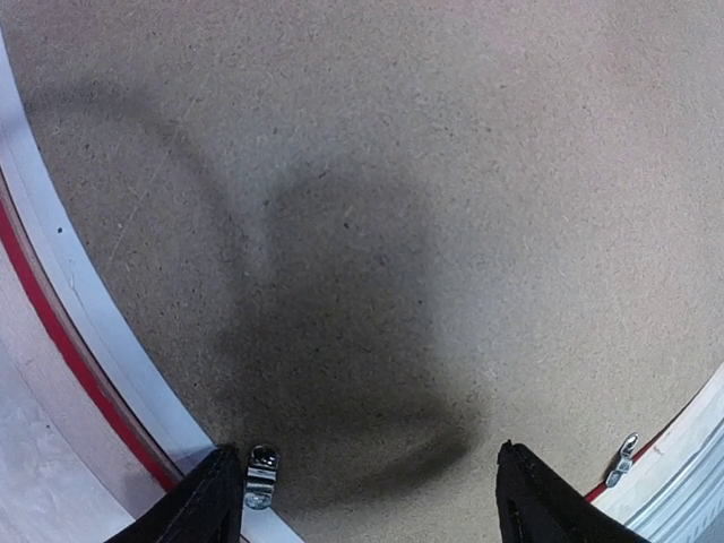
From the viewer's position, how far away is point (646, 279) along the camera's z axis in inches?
4.30

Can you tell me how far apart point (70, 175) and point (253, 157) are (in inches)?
1.77

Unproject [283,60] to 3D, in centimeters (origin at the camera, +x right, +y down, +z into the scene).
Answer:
(-1.8, -4.7, 8.0)

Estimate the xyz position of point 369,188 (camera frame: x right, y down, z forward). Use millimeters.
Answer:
(1, -19, 88)

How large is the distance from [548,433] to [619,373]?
3.3 cm

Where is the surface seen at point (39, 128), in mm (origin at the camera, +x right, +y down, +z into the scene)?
(-78, -35, 69)

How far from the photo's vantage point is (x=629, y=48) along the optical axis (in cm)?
9.3

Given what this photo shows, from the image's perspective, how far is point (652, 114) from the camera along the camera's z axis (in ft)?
0.323

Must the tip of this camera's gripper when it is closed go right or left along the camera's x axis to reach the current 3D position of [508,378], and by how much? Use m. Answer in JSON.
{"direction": "right", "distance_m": 0.039}

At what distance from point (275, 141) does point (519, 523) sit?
10.5 centimetres

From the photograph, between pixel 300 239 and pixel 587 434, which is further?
pixel 587 434

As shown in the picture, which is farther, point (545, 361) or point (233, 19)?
point (545, 361)

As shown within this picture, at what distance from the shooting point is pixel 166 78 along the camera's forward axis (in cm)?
7.5

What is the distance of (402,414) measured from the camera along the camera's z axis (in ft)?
0.323

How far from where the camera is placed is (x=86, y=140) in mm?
73

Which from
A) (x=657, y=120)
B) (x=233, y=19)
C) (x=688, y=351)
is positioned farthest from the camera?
(x=688, y=351)

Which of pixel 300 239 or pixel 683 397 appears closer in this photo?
pixel 300 239

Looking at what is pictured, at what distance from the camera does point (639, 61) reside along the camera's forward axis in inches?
3.73

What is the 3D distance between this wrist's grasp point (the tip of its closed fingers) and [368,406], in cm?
1.7

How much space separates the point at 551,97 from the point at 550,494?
95mm

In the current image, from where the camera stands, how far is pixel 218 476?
8.0cm

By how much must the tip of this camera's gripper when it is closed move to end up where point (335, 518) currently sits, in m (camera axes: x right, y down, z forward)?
(-0.009, 0.021, 0.007)

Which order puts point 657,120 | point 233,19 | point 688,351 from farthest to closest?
point 688,351, point 657,120, point 233,19

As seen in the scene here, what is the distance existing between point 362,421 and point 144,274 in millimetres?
64

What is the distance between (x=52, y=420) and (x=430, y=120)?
0.125 meters

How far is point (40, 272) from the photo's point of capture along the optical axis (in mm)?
75

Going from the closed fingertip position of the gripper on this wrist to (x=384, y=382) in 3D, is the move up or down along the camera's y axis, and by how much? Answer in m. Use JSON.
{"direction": "up", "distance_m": 0.023}
